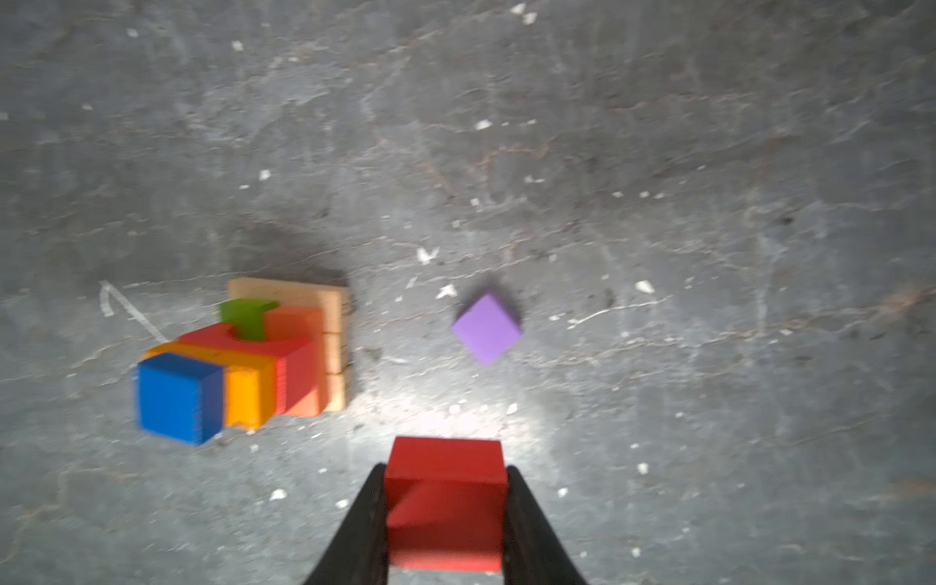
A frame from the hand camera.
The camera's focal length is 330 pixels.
Q: need width of the purple cube
A: 29 mm
Q: Identify whichever of the red block seen at 443,476 and the orange block seen at 248,370 lies farther from the camera.
A: The orange block
